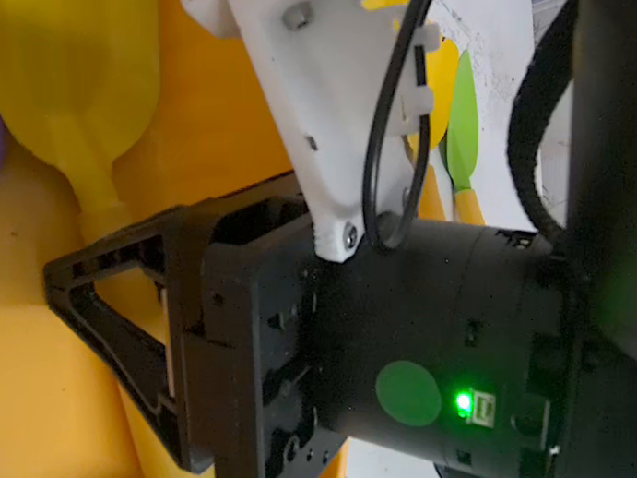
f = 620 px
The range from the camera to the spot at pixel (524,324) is 125 millimeters.
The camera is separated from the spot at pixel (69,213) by 214 millimeters.
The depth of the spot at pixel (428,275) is 136 millimeters.
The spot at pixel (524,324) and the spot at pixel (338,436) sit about 61 millimeters from each other.
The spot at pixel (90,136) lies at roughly 218 millimeters from the camera.
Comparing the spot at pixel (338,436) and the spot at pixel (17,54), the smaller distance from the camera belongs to the spot at pixel (338,436).
